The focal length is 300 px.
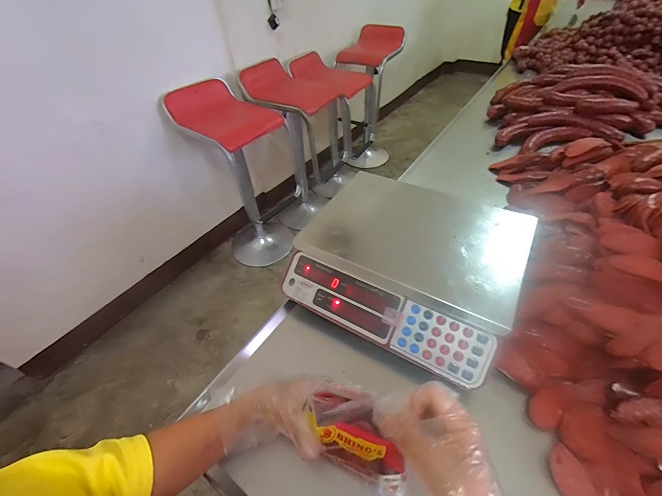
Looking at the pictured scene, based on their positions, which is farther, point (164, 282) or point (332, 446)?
point (164, 282)

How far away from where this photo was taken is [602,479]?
0.342m

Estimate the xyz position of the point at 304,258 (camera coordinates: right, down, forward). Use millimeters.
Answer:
(-47, 19, 524)

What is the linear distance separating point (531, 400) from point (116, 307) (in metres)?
1.567

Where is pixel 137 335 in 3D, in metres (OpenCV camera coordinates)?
(-0.908, 0.412, 1.393)

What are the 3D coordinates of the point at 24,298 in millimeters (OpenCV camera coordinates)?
(-1159, 190, 1119)

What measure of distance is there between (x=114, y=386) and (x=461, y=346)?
1.420 m

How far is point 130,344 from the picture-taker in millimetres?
1369

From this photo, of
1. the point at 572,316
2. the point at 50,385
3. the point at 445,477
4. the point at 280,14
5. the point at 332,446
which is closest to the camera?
the point at 445,477

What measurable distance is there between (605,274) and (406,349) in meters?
0.335

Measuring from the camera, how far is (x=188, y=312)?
1.423 m

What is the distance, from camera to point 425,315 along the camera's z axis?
0.436m

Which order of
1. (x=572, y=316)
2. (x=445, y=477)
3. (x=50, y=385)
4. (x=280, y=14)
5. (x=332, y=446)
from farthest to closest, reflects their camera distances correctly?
(x=280, y=14) → (x=50, y=385) → (x=572, y=316) → (x=332, y=446) → (x=445, y=477)

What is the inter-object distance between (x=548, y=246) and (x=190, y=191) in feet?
4.899

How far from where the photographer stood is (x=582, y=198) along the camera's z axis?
620mm

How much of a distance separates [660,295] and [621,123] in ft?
2.744

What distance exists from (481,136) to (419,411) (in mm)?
979

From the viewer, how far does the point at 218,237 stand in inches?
68.43

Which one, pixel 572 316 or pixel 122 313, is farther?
pixel 122 313

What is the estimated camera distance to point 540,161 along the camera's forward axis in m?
0.799

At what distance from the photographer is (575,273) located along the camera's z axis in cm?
49.3

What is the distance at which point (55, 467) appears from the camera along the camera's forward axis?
269 mm

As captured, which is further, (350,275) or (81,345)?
(81,345)
